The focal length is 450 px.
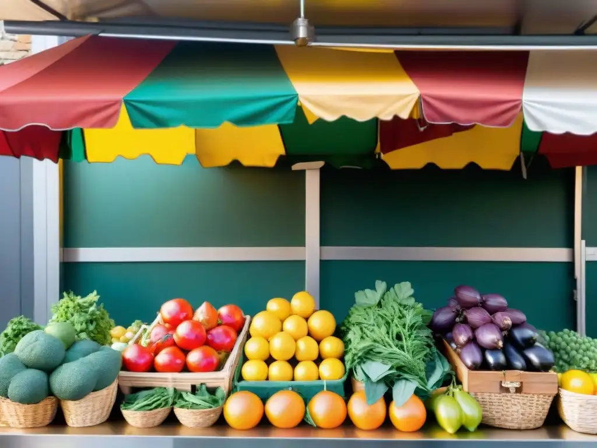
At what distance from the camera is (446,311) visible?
9.21 feet

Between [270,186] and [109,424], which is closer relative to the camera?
[109,424]

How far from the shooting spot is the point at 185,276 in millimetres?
5117

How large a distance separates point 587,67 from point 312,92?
181 cm

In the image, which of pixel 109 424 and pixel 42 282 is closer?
pixel 109 424

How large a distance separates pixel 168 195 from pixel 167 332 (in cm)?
259

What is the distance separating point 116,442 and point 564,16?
385 cm

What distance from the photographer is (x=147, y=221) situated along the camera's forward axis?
5.09 m

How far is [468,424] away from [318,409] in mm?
779

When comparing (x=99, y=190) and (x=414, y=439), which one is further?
(x=99, y=190)

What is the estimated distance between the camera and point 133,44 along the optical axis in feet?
10.1

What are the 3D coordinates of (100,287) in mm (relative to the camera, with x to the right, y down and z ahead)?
(-2220, 716, 5043)

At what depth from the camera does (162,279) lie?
5.10 metres

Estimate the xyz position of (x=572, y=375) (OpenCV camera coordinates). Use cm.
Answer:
(149, 82, 244)

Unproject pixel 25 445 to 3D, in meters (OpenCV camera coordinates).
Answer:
(-1.41, 1.15, 2.33)

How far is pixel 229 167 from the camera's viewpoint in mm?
5121

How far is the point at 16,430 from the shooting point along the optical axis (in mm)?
2373

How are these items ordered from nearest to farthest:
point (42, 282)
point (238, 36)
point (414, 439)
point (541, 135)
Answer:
1. point (414, 439)
2. point (238, 36)
3. point (541, 135)
4. point (42, 282)

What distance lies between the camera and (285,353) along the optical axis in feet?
8.74

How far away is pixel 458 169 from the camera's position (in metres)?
5.16

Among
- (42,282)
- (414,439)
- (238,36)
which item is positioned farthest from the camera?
(42,282)

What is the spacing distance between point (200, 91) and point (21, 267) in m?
3.81

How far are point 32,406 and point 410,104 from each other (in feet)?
8.11
